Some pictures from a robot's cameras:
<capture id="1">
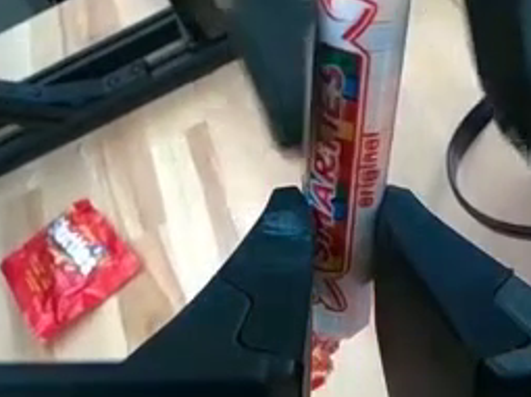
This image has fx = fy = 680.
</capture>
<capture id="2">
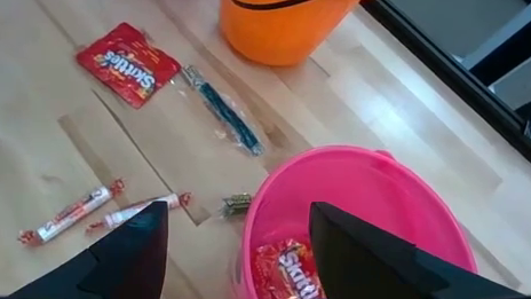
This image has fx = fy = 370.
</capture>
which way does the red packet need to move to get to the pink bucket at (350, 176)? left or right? Right.
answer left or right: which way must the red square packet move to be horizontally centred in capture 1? Right.
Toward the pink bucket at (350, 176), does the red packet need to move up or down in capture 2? Down.
